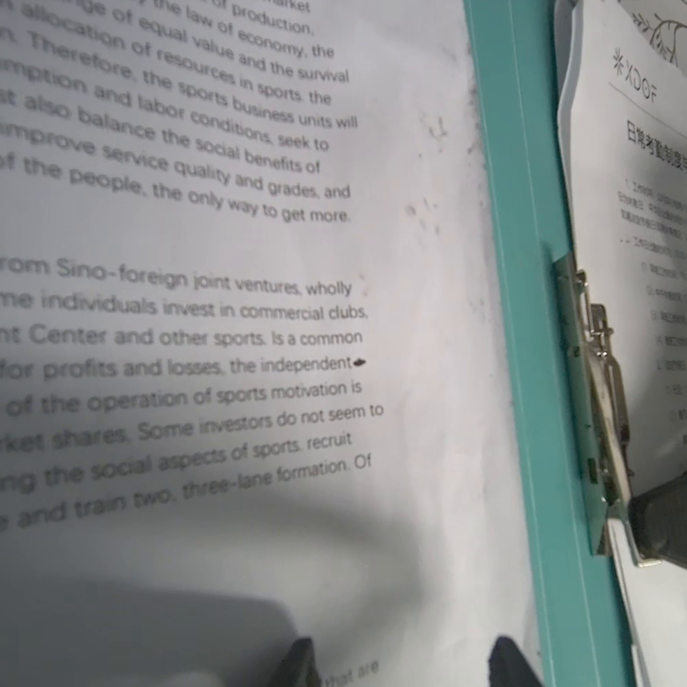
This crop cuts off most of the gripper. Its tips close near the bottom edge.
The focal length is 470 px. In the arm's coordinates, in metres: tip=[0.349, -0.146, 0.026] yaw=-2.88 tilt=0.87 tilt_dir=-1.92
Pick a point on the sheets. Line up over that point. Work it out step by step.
Sheets: pixel (674, 194)
Going straight down, the gripper lands at: (355, 649)
Error right in the picture ≈ 0.158 m
Error up in the picture ≈ 0.160 m
Picture right, in the arm's axes = (cos(yaw), sin(yaw)) = (cos(-2.88), sin(-2.88)) = (-0.966, -0.259)
Picture up, in the arm's axes = (-sin(yaw), cos(yaw)) = (0.259, -0.966)
Move = error right × picture right + error up × picture up = 0.158 × (-0.966, -0.259) + 0.160 × (0.259, -0.966) = (-0.111, -0.195) m
Goal = tip + move = (0.349, -0.146) + (-0.111, -0.195) = (0.238, -0.341) m
Length of the move = √((-0.111)² + (-0.195)²) = 0.224 m
Lined up already (within 0.02 m)? 0.224 ≥ 0.02, so no
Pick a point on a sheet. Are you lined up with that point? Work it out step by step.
Sheet: pixel (92, 267)
Going straight down, the gripper lands at: (355, 649)
Error right in the picture ≈ -0.058 m
Error up in the picture ≈ 0.070 m
Picture right, in the arm's axes = (cos(yaw), sin(yaw)) = (cos(-2.88), sin(-2.88)) = (-0.966, -0.259)
Picture up, in the arm's axes = (-sin(yaw), cos(yaw)) = (0.259, -0.966)
Move = error right × picture right + error up × picture up = -0.058 × (-0.966, -0.259) + 0.070 × (0.259, -0.966) = (0.074, -0.053) m
Goal = tip + move = (0.349, -0.146) + (0.074, -0.053) = (0.423, -0.199) m
Length of the move = √(0.074² + (-0.053)²) = 0.091 m
Lined up (within 0.02 m)? 0.091 ≥ 0.02, so no
